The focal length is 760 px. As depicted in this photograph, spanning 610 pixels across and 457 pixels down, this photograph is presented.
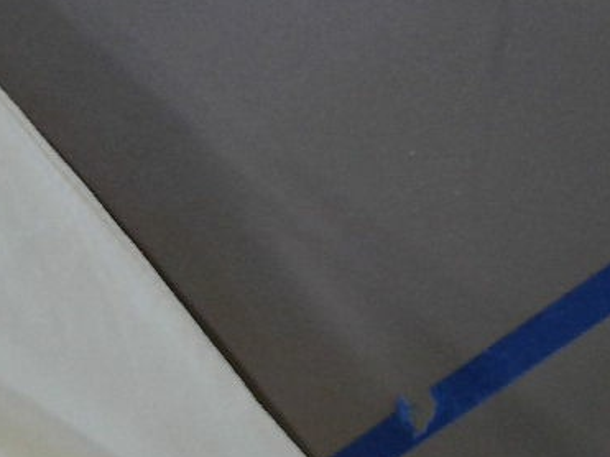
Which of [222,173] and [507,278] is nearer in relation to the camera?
[507,278]

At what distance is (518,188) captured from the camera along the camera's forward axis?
0.187 m

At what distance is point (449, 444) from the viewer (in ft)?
0.623

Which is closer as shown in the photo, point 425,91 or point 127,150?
point 425,91

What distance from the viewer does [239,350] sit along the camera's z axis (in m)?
0.206

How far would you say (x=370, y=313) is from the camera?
197 mm

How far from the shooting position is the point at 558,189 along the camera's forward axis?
0.184 meters

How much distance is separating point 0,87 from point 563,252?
166 mm

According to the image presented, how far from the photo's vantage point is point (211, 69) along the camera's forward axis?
211mm

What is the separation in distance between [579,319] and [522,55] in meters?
0.067

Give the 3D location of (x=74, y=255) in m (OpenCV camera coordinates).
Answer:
(-0.062, 0.007, 0.211)

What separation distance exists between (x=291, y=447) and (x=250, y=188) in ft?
0.227

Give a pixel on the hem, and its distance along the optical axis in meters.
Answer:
[255, 416], 0.192 meters

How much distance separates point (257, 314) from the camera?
20.5 centimetres

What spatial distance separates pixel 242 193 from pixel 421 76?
0.186 ft

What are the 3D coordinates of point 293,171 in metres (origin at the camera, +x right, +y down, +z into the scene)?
(-0.003, -0.015, 0.204)

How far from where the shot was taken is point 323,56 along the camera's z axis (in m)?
0.203
